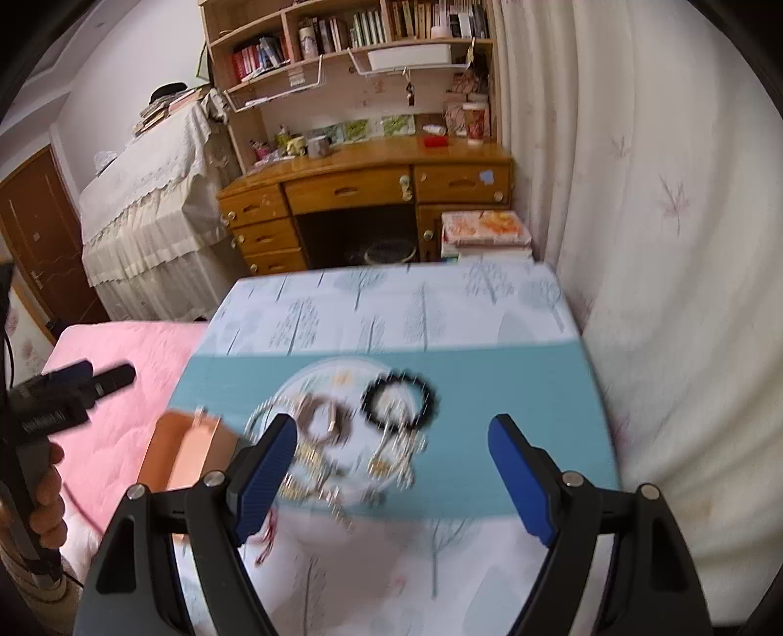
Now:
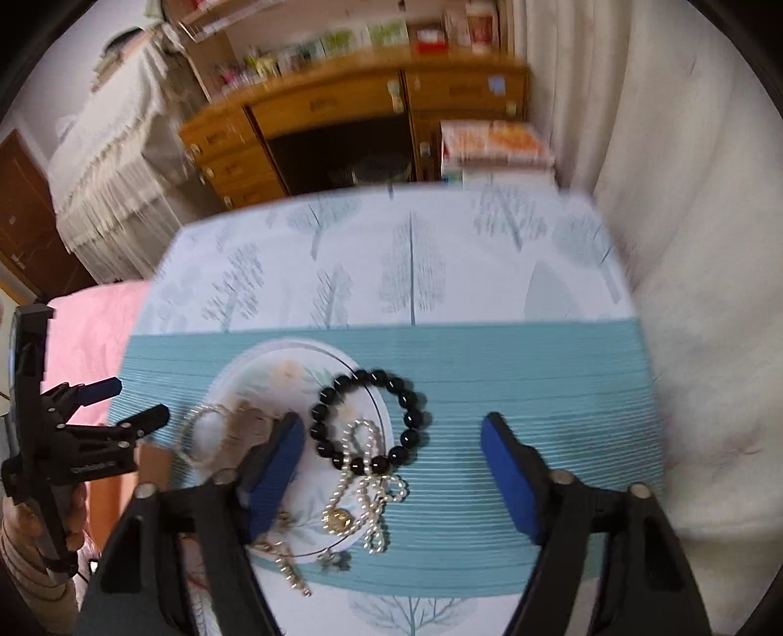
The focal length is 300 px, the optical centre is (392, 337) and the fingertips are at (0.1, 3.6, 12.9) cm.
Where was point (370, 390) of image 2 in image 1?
[402, 383]
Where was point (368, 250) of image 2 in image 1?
[395, 306]
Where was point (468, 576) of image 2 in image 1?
[475, 504]
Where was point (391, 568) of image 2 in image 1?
[417, 501]
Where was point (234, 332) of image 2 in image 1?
[296, 355]
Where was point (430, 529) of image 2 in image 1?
[446, 470]
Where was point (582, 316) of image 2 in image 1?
[536, 340]
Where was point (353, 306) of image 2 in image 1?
[386, 339]
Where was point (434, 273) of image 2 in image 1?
[439, 319]
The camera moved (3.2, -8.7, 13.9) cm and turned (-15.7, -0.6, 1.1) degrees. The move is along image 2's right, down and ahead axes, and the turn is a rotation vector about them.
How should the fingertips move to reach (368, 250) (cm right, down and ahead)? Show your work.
Same point in image 1: (395, 306)
Lens distortion: too large to triangulate
Depth ≈ 31.3 cm
Right of the camera ≈ -2.7 cm
Down from the camera ≈ -9.3 cm
Offset = (right, down, depth) - fingertips = (-2.7, -9.3, 31.3) - (0.1, 3.6, 12.9) = (-2.8, -12.9, 18.4) cm
If I closed now, would that point be between the fingertips? no
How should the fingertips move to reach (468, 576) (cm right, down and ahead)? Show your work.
Same point in image 1: (475, 504)
Lens distortion: too large to triangulate
Depth ≈ 16.6 cm
Right of the camera ≈ 5.7 cm
Down from the camera ≈ 18.0 cm
Offset = (right, down, depth) - fingertips = (5.7, 18.0, 16.6) - (0.1, 3.6, 12.9) = (5.6, 14.4, 3.7) cm
If I closed now, would that point be between the fingertips? no
